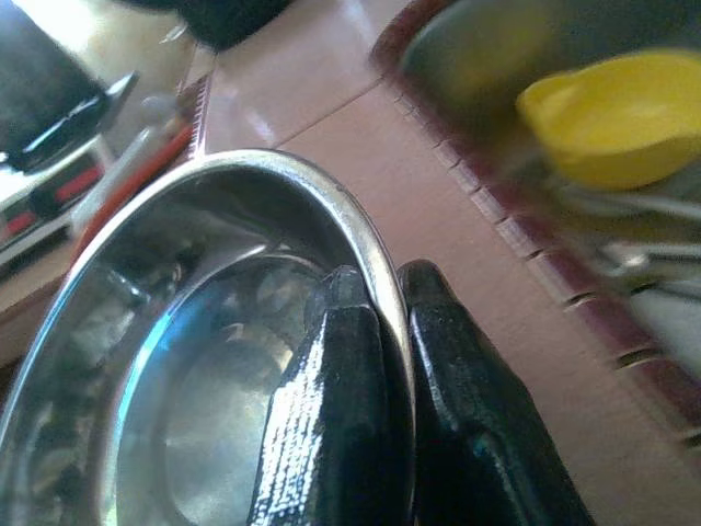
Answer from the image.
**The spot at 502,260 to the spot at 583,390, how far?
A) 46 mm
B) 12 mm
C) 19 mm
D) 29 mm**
A) 46 mm

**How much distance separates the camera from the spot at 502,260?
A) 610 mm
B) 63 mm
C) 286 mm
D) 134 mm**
D) 134 mm

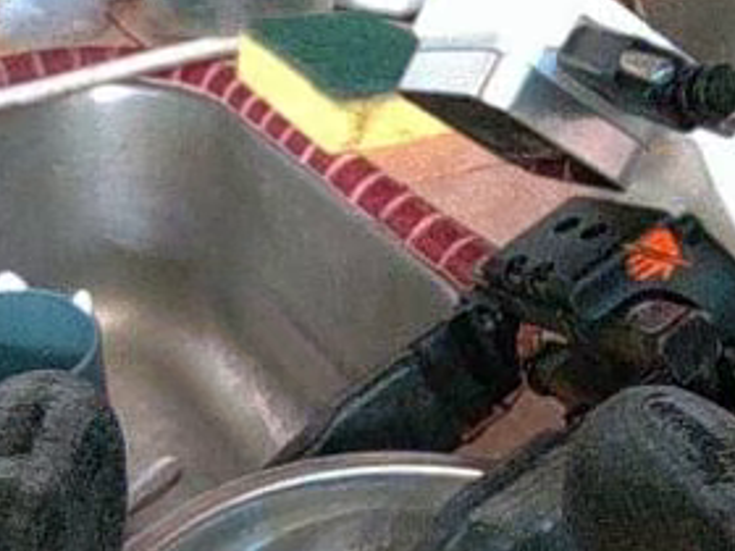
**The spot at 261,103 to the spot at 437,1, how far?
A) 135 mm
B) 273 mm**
B) 273 mm

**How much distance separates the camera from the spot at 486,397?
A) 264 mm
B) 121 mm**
A) 264 mm

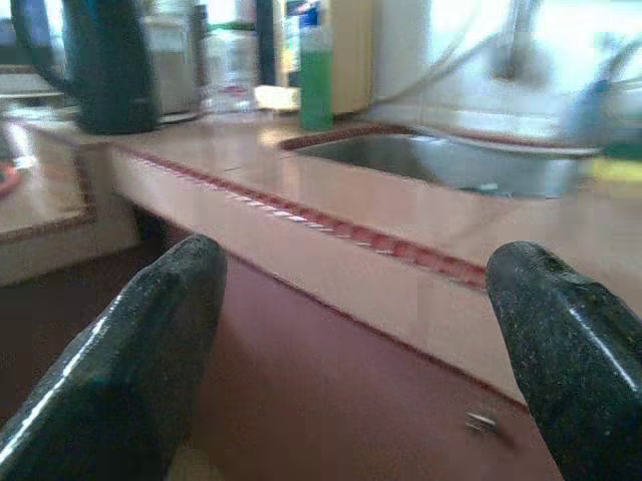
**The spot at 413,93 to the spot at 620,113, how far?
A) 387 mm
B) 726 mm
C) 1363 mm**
A) 387 mm

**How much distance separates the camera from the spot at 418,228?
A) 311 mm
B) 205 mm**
A) 311 mm

